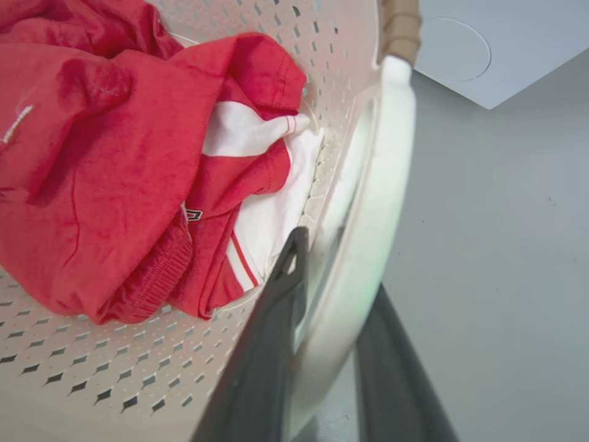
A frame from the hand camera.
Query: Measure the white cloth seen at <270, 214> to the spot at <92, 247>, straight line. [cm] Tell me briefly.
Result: roughly 11.2 cm
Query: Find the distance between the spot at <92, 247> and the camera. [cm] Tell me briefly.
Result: 18.8 cm, roughly.
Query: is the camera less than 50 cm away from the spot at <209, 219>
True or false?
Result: true
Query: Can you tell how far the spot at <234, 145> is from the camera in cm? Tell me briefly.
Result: Around 20.9 cm.
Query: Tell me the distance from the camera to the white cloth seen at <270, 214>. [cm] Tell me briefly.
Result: Roughly 22.9 cm from the viewpoint.
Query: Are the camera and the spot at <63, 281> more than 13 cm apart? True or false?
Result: true
